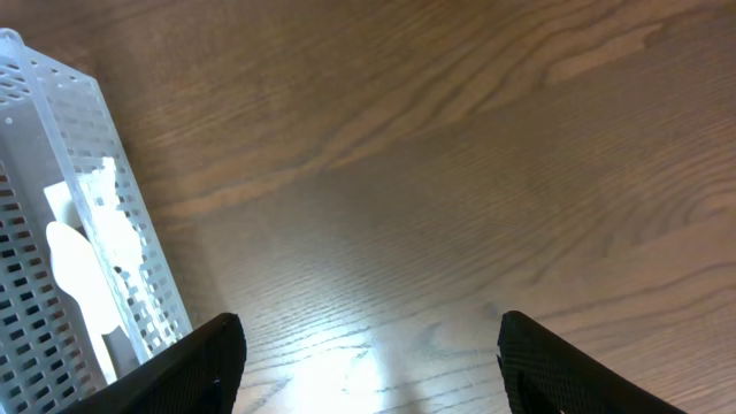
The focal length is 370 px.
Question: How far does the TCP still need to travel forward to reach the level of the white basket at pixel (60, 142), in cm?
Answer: 18.6 cm or so.

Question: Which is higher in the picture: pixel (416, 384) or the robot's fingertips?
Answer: In the picture, the robot's fingertips appear higher than pixel (416, 384).

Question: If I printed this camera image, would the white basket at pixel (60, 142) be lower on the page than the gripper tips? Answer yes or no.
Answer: No.

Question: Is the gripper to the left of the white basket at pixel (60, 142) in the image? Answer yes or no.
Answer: No.

